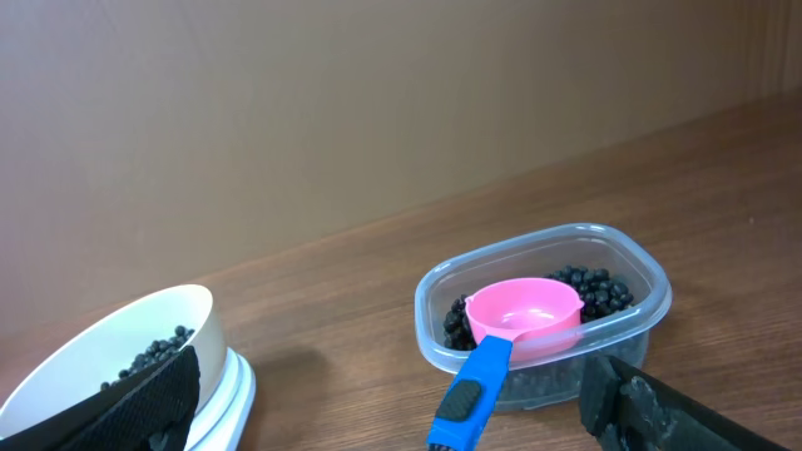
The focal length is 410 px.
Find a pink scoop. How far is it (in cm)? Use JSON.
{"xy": [521, 308], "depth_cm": 29.8}
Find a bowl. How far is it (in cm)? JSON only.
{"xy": [88, 362], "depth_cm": 37.7}
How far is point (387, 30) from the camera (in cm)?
52.6
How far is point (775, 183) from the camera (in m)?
0.400
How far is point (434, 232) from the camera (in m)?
0.546
